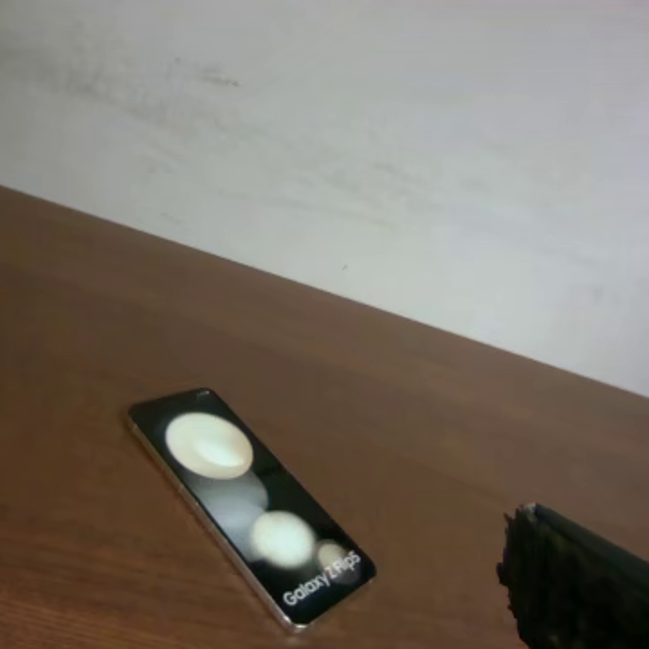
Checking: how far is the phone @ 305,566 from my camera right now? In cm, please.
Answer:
It's about 30.8 cm away.
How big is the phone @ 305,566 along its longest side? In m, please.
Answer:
About 0.162 m.
